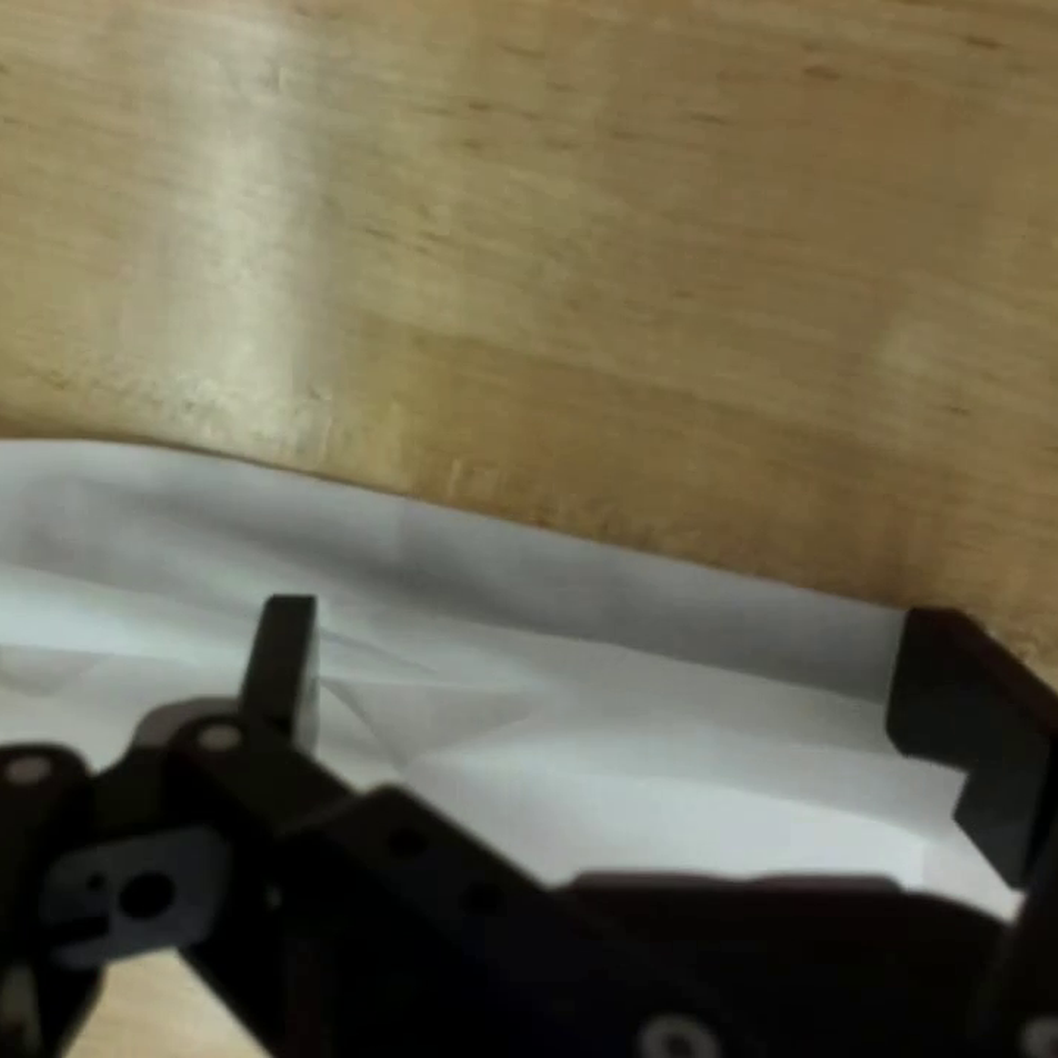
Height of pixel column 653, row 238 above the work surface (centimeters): 0
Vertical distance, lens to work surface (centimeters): 17
